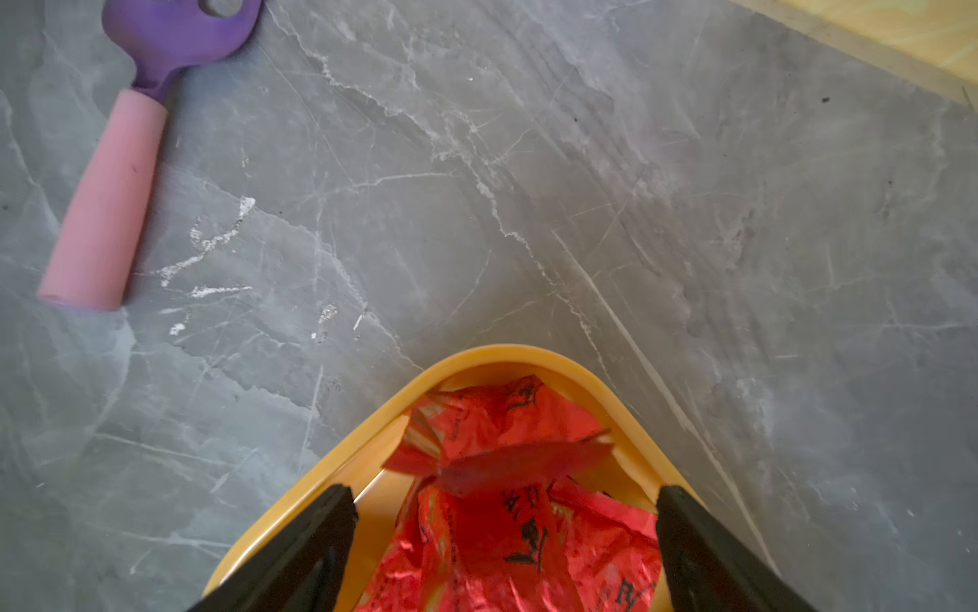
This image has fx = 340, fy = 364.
The displacement from the fingertips to the red tea bags at (x=508, y=529) in the end-effector frame is 0.00 m to the right, 0.03 m down and 0.01 m forward.
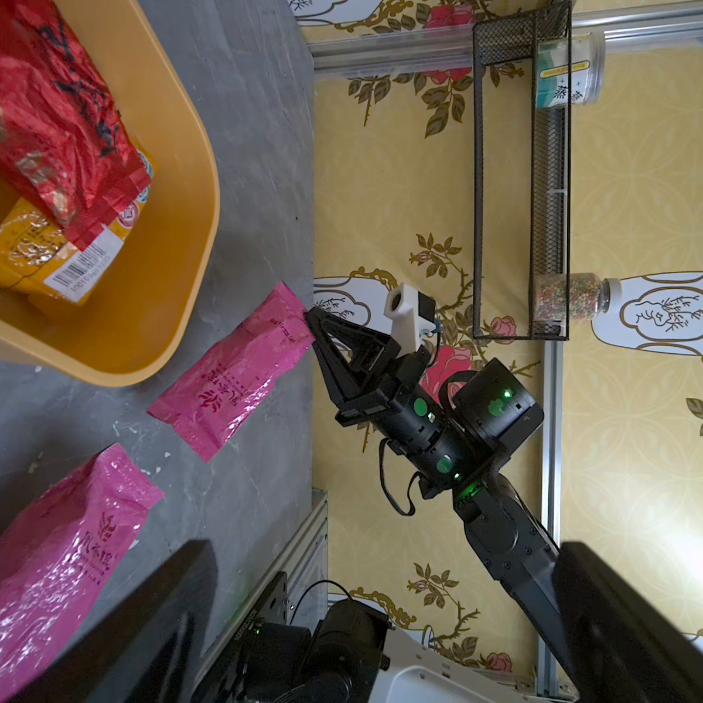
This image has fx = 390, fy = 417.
The displacement from the fingertips to the storage box at (x=184, y=183) in the end-effector frame is 0.12 m to the left, 0.06 m up and 0.21 m forward.
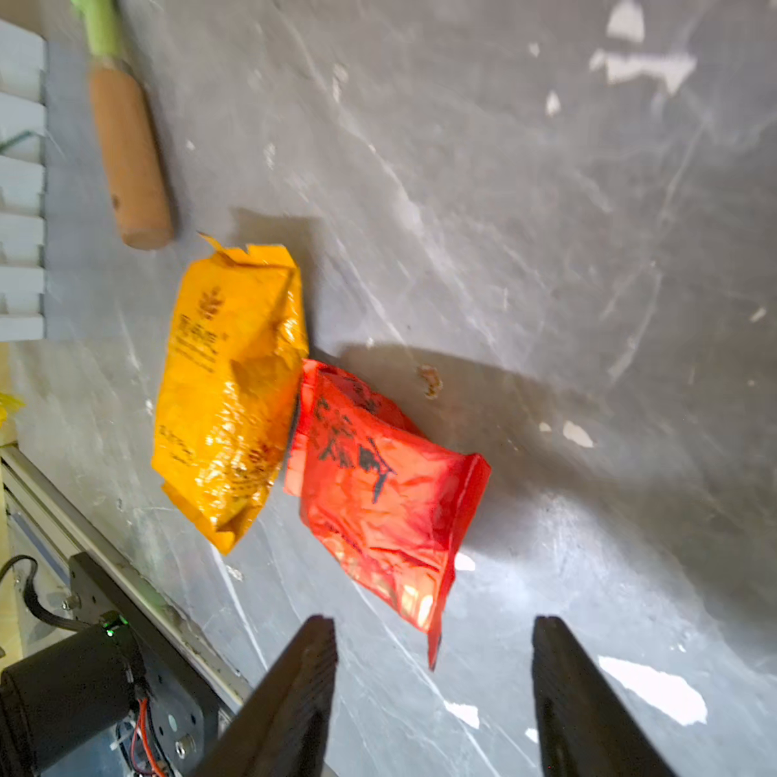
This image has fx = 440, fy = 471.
The displacement from the fingertips to the orange-yellow sachet at (x=228, y=397) in the end-effector frame is 0.07 m to the left, 0.02 m up and 0.08 m forward.
